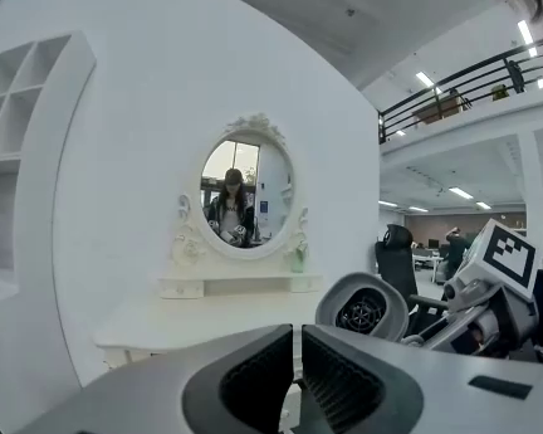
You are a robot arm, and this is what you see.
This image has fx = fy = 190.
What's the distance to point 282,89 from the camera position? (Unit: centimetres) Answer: 97.6 cm
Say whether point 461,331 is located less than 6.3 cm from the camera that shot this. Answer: No
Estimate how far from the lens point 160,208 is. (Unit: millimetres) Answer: 778 mm
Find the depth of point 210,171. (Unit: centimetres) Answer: 85.9 cm
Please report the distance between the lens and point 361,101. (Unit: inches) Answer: 47.8 in
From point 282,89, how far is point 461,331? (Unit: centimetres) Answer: 120.7 cm
